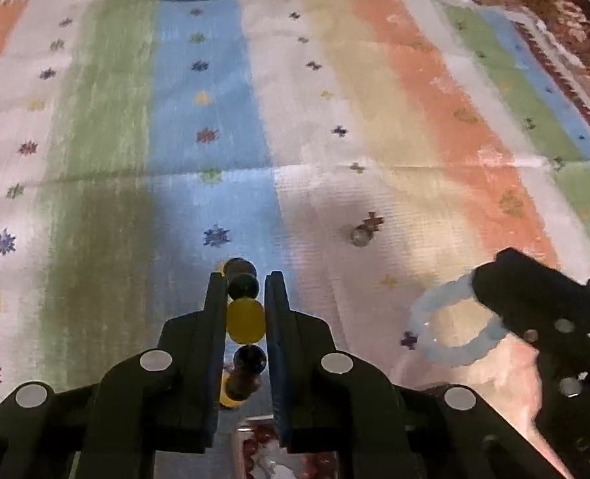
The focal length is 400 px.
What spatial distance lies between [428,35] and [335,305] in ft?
1.633

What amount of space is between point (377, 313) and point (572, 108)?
23.53 inches

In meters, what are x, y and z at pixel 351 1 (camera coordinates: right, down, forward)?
(0.106, -0.392, 0.584)

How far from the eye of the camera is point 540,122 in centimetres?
52.7

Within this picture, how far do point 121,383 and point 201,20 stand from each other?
53.6 cm

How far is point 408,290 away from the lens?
34.2cm

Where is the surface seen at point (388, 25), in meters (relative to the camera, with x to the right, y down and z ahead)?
(0.159, -0.333, 0.565)

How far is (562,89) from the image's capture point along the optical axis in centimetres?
62.1

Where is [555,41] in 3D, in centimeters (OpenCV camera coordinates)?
(65.1, -44.2, 73.6)

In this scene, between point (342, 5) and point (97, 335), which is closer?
point (97, 335)

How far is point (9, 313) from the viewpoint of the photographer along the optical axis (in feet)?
0.834

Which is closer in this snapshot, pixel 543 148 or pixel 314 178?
pixel 314 178

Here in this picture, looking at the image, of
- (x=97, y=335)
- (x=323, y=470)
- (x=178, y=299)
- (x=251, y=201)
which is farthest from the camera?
(x=251, y=201)

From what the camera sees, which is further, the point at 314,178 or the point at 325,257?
the point at 314,178

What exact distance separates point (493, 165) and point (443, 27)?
32.0 cm

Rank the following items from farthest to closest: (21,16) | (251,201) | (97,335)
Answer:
(21,16) > (251,201) > (97,335)

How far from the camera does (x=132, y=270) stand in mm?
302

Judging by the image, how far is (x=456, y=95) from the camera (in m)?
0.505

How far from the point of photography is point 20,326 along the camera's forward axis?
9.95 inches

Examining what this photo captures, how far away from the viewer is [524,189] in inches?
17.29

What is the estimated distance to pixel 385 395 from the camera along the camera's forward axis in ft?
0.241

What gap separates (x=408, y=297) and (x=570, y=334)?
229 millimetres

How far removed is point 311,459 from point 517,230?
323 millimetres
